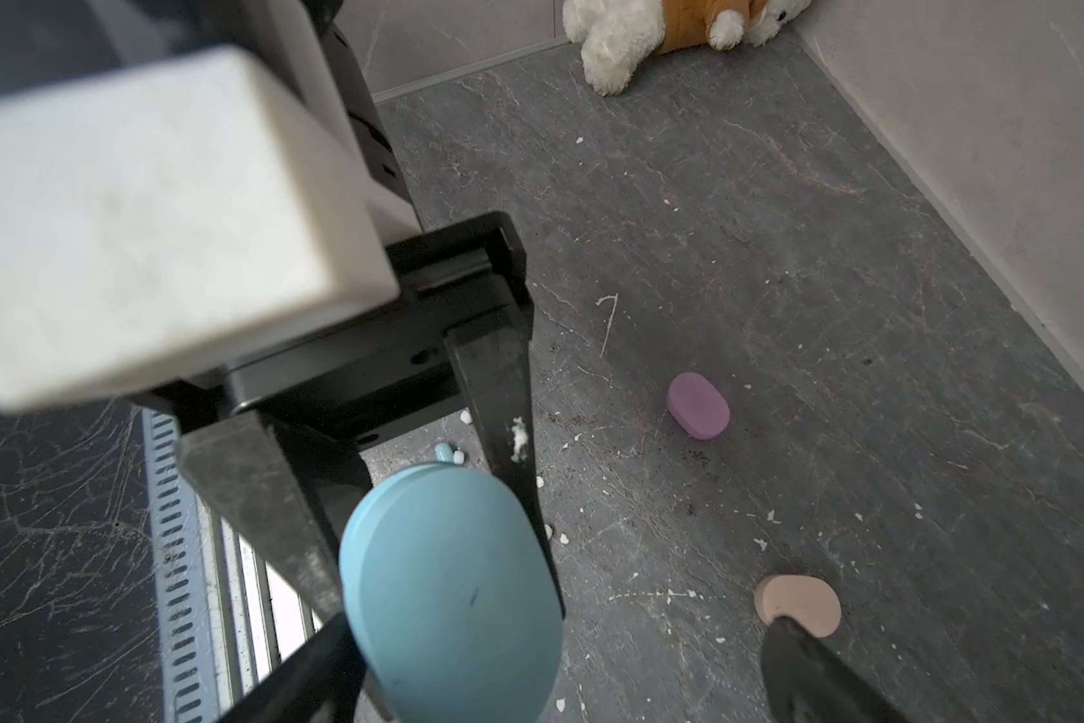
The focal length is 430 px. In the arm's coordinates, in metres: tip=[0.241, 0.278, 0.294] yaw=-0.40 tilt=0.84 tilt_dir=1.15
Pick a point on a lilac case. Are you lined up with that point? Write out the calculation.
Lilac case: pixel (696, 406)
Spot straight below the gripper: (572, 633)
Error right in the picture ≈ 0.115 m
Error up in the picture ≈ 0.141 m
Picture right, in the arm's axes = (cos(yaw), sin(yaw)) = (cos(-0.40), sin(-0.40)) = (0.921, -0.389)
Picture up, in the arm's axes = (-sin(yaw), cos(yaw)) = (0.389, 0.921)
Move = error right × picture right + error up × picture up = 0.115 × (0.921, -0.389) + 0.141 × (0.389, 0.921) = (0.161, 0.085) m
New position = tip + move = (0.241, 0.278) + (0.161, 0.085) = (0.402, 0.363) m
Length of the move = √(0.161² + 0.085²) = 0.182 m
Lined up (within 0.02 m)? 0.182 ≥ 0.02, so no
